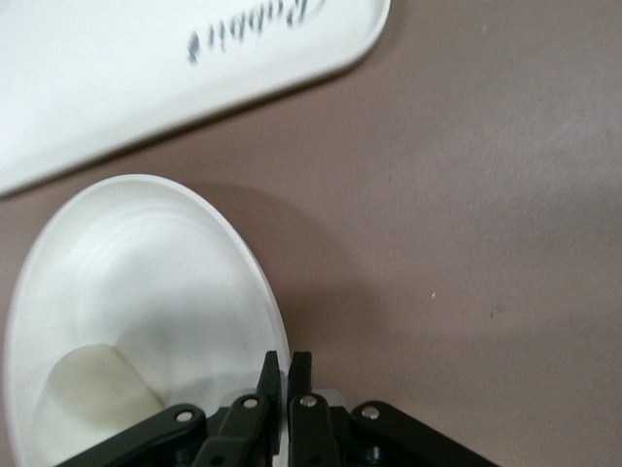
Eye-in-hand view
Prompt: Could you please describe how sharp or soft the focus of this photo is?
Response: Slightly soft and blurry

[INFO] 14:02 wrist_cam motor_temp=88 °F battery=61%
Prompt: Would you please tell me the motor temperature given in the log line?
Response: The motor temperature in the log line is 88 °F.

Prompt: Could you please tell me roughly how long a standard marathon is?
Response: About 42.2 kilometres

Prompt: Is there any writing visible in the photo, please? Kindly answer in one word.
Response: Yes

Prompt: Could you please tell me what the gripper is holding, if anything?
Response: The gripper doesn't appear to be holding anything.

Prompt: Range to the spot at [98, 399] in centimeters? Round it.
Response: The spot at [98, 399] sits about 18 cm away.

